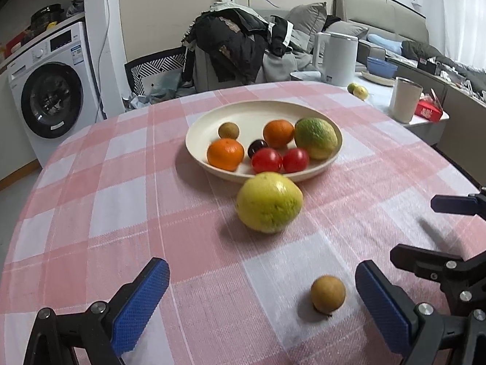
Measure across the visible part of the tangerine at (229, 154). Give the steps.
Physical size ≈ 4.5 cm
Endpoints: (207, 149), (243, 158)
Size in pixels = √((243 − 207)² + (158 − 149)²) = 37 px
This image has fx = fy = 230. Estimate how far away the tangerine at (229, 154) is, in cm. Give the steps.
Distance = focal length × physical size / size in pixels = 230 × 4.5 / 37 = 28.0 cm
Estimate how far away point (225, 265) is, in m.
0.194
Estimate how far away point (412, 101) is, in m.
0.614
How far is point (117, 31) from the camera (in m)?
1.117
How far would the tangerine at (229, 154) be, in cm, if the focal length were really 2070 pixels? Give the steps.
Distance = focal length × physical size / size in pixels = 2070 × 4.5 / 37 = 251.8 cm
